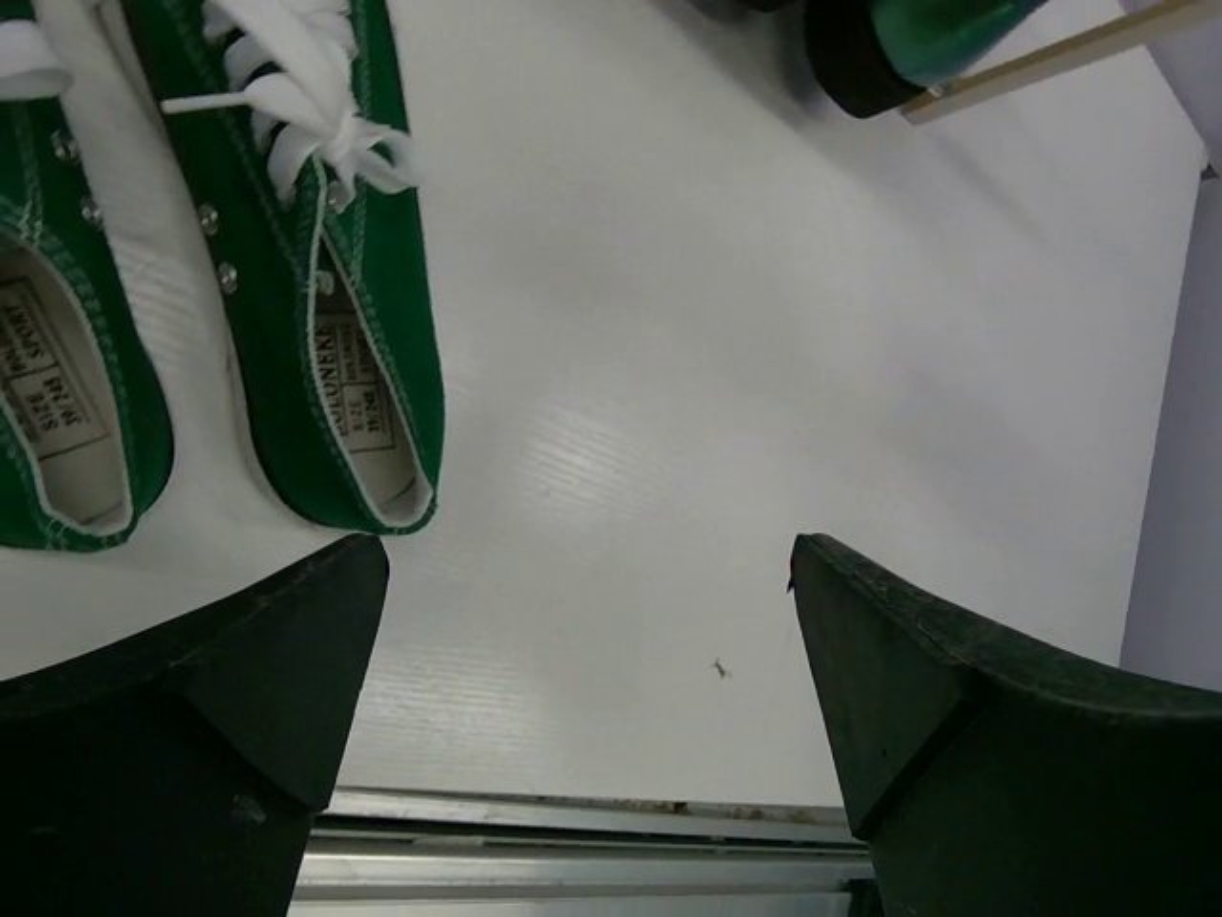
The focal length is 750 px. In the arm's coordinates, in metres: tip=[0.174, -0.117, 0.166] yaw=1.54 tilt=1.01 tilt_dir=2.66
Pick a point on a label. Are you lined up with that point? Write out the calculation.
Label: pixel (358, 402)
Spot straight below the gripper: (425, 519)
Error right in the image ~ -0.003 m
Error up in the image ~ 0.038 m
Image right, in the arm's axes = (cos(yaw), sin(yaw)) = (cos(1.54), sin(1.54)) = (0.031, 1.000)
Image up, in the arm's axes = (-sin(yaw), cos(yaw)) = (-1.000, 0.031)
Move = error right * image right + error up * image up = -0.003 * (0.031, 1.000) + 0.038 * (-1.000, 0.031) = (-0.038, -0.002) m
Target = tip + move = (0.174, -0.117) + (-0.038, -0.002) = (0.136, -0.119) m
Distance to move = sqrt((-0.038)**2 + (-0.002)**2) = 0.038 m
Lined up (within 0.02 m)? 0.038 >= 0.02, so no
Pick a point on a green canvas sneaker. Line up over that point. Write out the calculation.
Green canvas sneaker: pixel (277, 96)
Spot straight below the gripper: (425, 519)
Error right in the image ~ -0.045 m
Error up in the image ~ 0.102 m
Image right, in the arm's axes = (cos(yaw), sin(yaw)) = (cos(1.54), sin(1.54)) = (0.031, 1.000)
Image up, in the arm's axes = (-sin(yaw), cos(yaw)) = (-1.000, 0.031)
Move = error right * image right + error up * image up = -0.045 * (0.031, 1.000) + 0.102 * (-1.000, 0.031) = (-0.103, -0.042) m
Target = tip + move = (0.174, -0.117) + (-0.103, -0.042) = (0.071, -0.159) m
Distance to move = sqrt((-0.103)**2 + (-0.042)**2) = 0.111 m
Lined up already (within 0.02 m)? 0.111 >= 0.02, so no
